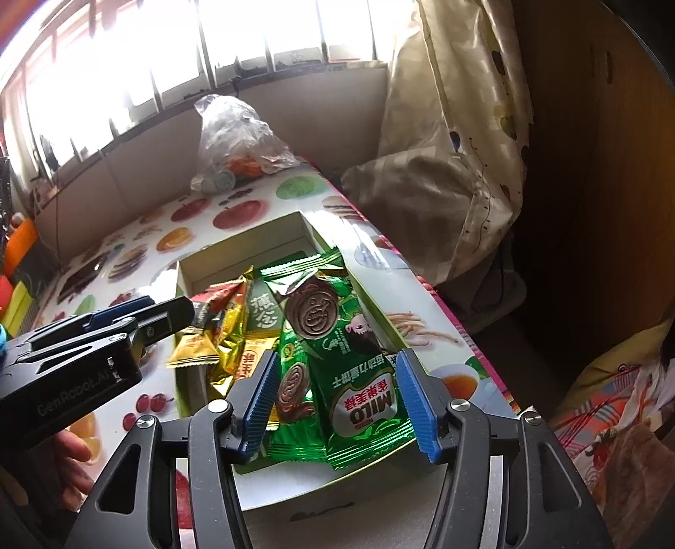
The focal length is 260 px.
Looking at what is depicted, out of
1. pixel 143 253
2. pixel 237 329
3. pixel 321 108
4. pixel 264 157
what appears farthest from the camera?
pixel 321 108

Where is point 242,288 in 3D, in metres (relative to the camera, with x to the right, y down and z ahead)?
(-0.080, 0.001, 0.210)

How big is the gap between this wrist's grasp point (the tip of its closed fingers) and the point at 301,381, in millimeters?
31

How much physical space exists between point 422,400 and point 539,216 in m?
0.690

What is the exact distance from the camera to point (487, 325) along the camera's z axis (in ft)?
1.906

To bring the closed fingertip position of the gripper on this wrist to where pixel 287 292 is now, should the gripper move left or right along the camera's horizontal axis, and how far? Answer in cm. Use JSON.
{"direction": "left", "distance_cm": 3.0}

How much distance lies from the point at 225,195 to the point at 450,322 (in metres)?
0.449

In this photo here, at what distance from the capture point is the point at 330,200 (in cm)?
34.9

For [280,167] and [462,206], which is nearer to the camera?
[280,167]

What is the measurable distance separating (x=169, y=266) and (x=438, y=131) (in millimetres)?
610

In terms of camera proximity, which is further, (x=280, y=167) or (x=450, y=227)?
(x=450, y=227)

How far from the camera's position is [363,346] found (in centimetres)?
13.4

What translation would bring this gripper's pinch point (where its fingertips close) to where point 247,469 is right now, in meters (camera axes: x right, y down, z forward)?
(-0.059, 0.080, 0.000)

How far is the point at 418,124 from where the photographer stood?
52.7 cm

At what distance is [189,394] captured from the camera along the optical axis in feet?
0.486

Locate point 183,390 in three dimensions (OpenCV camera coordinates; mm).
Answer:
(-104, 70, 144)

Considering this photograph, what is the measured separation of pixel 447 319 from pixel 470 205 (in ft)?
1.283

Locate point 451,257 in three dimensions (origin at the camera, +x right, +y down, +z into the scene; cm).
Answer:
(23.6, -6.2, 49.5)

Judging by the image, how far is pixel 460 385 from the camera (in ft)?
0.497

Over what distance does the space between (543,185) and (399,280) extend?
54.0 centimetres

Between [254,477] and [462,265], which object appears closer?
[254,477]

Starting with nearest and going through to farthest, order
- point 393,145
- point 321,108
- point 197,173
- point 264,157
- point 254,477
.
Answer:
point 254,477 → point 264,157 → point 197,173 → point 321,108 → point 393,145

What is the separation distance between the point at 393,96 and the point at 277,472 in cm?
71.4

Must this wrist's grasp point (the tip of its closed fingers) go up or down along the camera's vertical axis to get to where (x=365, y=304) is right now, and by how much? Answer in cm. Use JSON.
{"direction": "up", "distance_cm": 2.5}

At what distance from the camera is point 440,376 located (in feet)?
0.523

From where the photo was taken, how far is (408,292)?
0.216 metres

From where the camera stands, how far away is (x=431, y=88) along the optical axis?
18.05 inches
